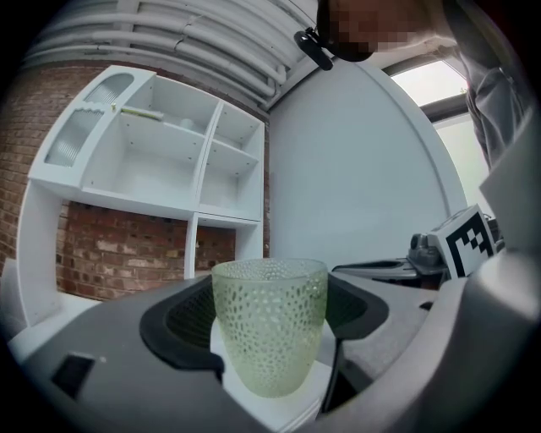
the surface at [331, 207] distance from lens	26.2 inches
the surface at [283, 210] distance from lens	36.9 inches
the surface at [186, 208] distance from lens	14.9 inches
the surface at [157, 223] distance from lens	20.6 inches
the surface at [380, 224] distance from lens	18.3 inches
